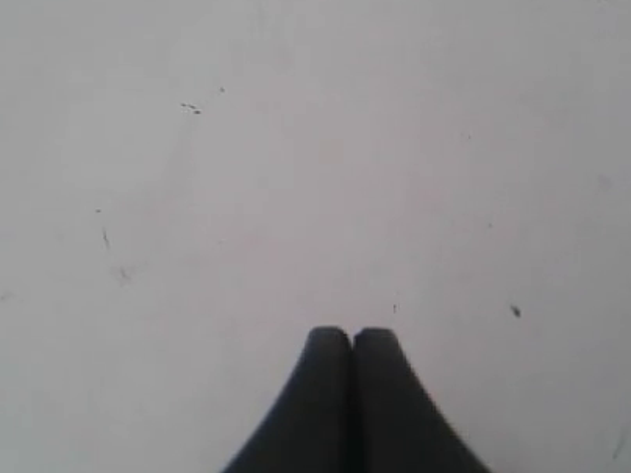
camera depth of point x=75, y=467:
8.9 in
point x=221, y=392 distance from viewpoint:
9.4 in
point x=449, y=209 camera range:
11.2 in
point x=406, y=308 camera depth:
10.2 in
